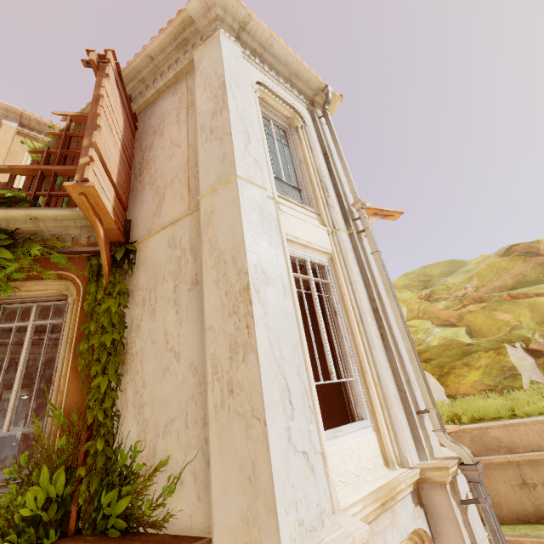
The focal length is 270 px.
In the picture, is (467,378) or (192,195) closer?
(192,195)

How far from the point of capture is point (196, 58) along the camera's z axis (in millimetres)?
5512

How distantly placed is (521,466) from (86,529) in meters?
7.32

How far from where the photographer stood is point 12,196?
14.7 feet

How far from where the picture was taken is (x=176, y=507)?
109 inches

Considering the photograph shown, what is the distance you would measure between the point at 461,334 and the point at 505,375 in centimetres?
553

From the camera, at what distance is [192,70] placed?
5832 mm

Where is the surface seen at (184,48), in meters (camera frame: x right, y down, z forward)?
(-1.87, -4.78, 5.83)

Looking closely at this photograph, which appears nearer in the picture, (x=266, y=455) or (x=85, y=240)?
(x=266, y=455)

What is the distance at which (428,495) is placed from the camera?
3.55 metres

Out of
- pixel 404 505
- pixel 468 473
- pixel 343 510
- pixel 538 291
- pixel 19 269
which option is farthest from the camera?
pixel 538 291

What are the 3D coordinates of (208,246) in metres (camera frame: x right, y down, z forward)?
(-0.83, -0.34, 3.56)

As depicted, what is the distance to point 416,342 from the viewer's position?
46.3ft

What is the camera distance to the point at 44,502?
324 cm

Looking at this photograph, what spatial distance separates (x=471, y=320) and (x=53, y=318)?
59.3 feet

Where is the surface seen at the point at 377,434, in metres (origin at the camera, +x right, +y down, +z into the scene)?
(1.50, 2.31, 3.85)

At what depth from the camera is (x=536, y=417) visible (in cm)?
546

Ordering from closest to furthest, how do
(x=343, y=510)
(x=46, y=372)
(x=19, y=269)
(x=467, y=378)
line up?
(x=343, y=510)
(x=19, y=269)
(x=467, y=378)
(x=46, y=372)

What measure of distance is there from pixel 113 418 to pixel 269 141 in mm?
5704

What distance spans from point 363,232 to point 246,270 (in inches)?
139

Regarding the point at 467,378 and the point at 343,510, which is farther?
the point at 467,378

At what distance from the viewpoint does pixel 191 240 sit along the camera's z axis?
13.2ft

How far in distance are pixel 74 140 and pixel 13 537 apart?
6.59 meters
